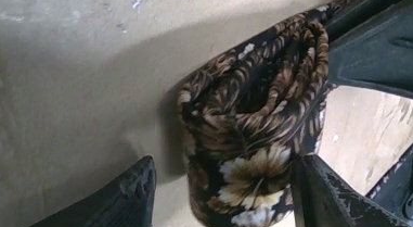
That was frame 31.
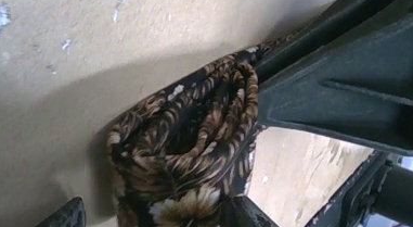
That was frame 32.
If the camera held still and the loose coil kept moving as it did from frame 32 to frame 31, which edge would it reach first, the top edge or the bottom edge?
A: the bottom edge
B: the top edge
B
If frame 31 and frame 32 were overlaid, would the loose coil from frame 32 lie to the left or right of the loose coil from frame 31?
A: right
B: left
B
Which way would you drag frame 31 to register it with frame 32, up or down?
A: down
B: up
A
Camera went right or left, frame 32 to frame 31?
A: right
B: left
B
